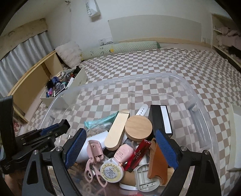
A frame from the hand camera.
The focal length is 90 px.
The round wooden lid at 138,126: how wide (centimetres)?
6.4 centimetres

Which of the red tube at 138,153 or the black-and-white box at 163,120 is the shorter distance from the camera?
The red tube

